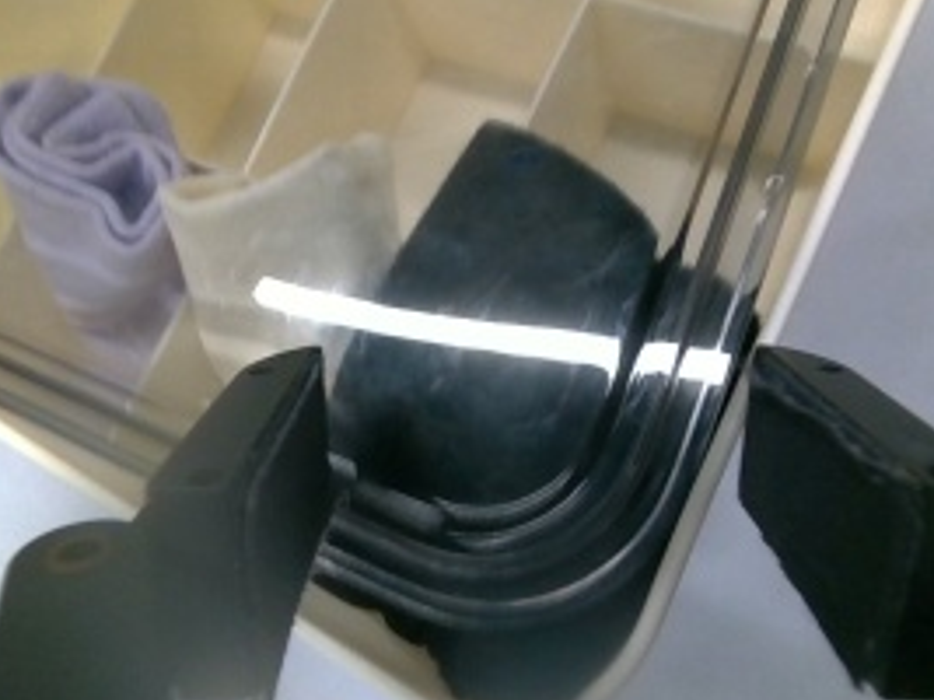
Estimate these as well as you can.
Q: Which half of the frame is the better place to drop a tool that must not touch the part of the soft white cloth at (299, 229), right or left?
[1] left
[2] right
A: 2
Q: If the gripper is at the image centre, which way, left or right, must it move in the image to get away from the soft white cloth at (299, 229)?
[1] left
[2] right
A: 2
